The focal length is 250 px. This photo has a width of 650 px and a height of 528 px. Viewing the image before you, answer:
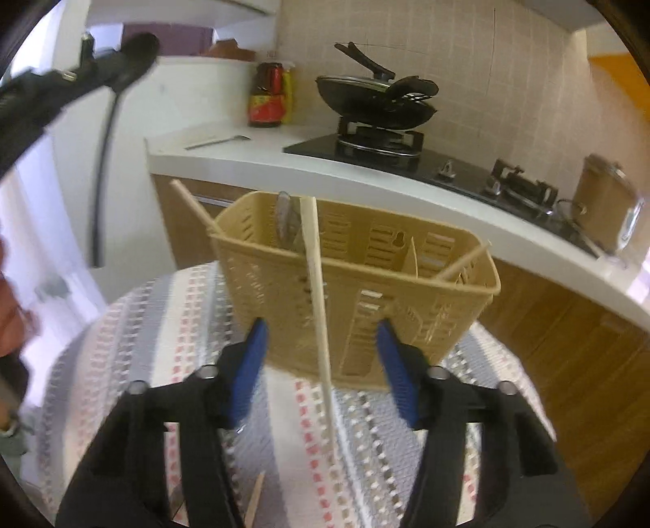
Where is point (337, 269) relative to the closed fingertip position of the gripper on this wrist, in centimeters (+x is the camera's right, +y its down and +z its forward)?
(0.6, -3.4, 0.0)

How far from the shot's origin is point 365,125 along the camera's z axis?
56.7cm

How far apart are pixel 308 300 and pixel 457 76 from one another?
902 mm

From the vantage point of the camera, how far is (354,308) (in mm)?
147

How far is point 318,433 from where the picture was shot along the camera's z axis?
178 millimetres

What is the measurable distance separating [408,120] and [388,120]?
0.149ft

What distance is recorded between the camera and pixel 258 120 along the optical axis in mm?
724

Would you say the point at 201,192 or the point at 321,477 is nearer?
the point at 321,477

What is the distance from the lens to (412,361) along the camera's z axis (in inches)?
3.29

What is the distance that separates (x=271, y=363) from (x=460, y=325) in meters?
0.172

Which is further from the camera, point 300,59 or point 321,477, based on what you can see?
point 300,59

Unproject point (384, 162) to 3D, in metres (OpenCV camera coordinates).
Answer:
(0.115, -0.191, 0.434)

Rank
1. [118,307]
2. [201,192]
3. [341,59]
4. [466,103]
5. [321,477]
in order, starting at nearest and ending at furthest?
[321,477], [118,307], [201,192], [466,103], [341,59]

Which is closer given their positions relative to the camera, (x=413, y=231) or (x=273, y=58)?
(x=413, y=231)

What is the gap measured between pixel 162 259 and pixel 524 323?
0.912 metres

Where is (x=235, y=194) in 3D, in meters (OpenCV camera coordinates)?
(-0.168, -0.132, 0.442)

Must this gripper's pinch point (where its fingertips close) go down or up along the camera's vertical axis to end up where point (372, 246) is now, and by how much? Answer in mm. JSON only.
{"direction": "up", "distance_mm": 51}

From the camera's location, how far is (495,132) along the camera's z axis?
62.7cm

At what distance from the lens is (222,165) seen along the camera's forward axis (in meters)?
0.402

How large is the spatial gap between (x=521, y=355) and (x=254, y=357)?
0.597 m

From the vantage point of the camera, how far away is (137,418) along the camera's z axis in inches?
1.88

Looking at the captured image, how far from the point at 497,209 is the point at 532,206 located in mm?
195

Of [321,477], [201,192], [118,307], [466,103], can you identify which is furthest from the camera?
[466,103]

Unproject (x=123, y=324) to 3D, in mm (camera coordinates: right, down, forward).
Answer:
(-254, 76, 235)

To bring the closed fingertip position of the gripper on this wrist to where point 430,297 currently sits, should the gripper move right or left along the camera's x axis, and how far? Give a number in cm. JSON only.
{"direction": "right", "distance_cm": 5.8}

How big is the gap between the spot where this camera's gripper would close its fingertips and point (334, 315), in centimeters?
2.7

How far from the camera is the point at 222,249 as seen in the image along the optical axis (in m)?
0.148
